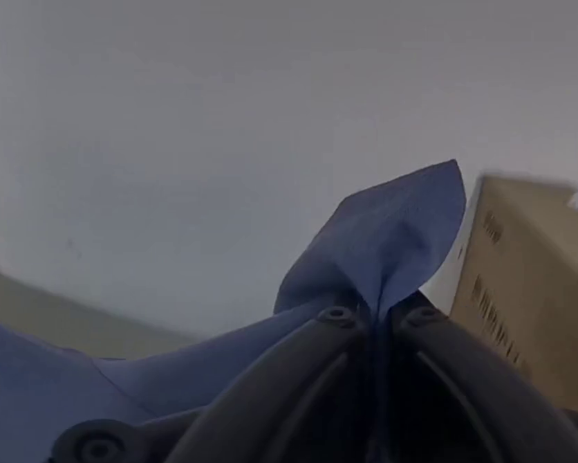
Q: Need depth of point (502, 133) from the camera.
A: 67.2 centimetres
B: 147.4 centimetres
C: 323.3 centimetres
A: A
Q: Tell me how far into the scene point (488, 188) sits, measured from the camera.
A: 69.5 centimetres
B: 137.7 centimetres
C: 35.0 centimetres
A: A
Q: Which one is less deep in the scene, point (182, 298) or point (332, 203)?
A: point (182, 298)
B: point (332, 203)
A: B
Q: How far back from the lens is point (367, 147)?
A: 146.9 centimetres
B: 72.6 centimetres
A: B
Q: From point (332, 203), how far is point (408, 140)?
A: 19.5 centimetres
B: 76.8 centimetres
C: 38.7 centimetres
D: 152.2 centimetres
A: A
Q: Checking: how far is point (467, 102) from point (182, 298)?
A: 653.0 centimetres
B: 77.2 centimetres
C: 320.5 centimetres
D: 157.3 centimetres
A: B
Q: Estimate how far point (502, 133) lies from point (488, 188) in the physical scene.
A: 2.9 centimetres
B: 1.5 centimetres
C: 11.4 centimetres
D: 5.8 centimetres
A: C
Q: Need depth of point (467, 102) from the camera.
A: 28.0 centimetres
B: 42.9 centimetres
C: 100.8 centimetres
D: 65.8 centimetres
A: D
